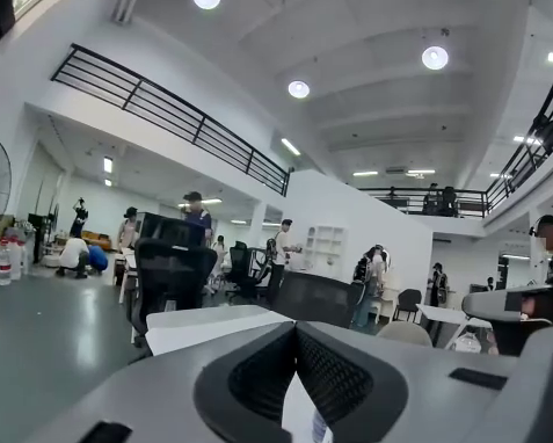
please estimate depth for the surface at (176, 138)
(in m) 2.70 meters.
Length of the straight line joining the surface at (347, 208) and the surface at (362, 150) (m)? 3.64 meters.
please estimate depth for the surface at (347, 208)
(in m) 3.57 meters.
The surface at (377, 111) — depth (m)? 4.21 meters.
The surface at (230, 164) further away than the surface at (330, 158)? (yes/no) No.
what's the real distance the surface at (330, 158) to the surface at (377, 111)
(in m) 2.58 meters.
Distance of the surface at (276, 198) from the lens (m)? 4.51 meters.
